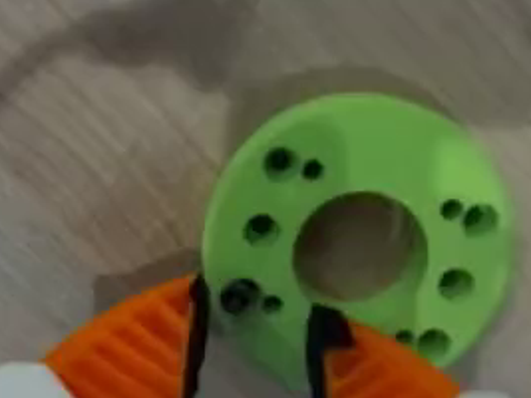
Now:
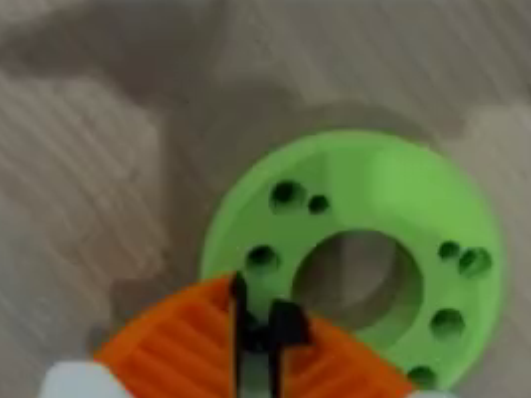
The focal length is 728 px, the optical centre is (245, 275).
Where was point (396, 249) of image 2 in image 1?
[399, 209]
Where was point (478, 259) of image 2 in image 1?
[485, 216]
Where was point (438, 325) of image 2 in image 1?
[447, 286]
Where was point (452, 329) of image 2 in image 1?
[462, 289]
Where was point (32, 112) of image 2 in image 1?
[32, 93]
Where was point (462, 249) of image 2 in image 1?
[466, 206]
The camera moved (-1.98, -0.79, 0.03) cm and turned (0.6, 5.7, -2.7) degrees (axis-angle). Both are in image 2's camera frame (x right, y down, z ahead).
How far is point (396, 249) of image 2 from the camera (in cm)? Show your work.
In image 1: (399, 209)
Lens distortion: small
Corrected for the turn = (399, 209) rotated by (-0.6, -5.7, 2.7) degrees = (327, 223)
Disparity in x = 327 − 396 = -69 px
Pixels from centre = 327 − 245 = 82 px
Depth = (focal length × move right − pixels from centre × move ahead) / disparity = (728 × (-1.98) − 82 × 0.03) / (-69) = (-1441.44 − 2.46) / (-69) = -1443.9 / (-69) = 20.9 cm
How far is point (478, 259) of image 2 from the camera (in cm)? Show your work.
In image 1: (485, 216)
Lens distortion: small
Corrected for the turn = (485, 216) rotated by (-0.6, -5.7, 2.7) degrees = (409, 235)
Disparity in x = 409 − 478 = -69 px
Pixels from centre = 409 − 245 = 164 px
Depth = (focal length × move right − pixels from centre × move ahead) / disparity = (728 × (-1.98) − 164 × 0.03) / (-69) = (-1441.44 − 4.92) / (-69) = -1446.36 / (-69) = 21.0 cm
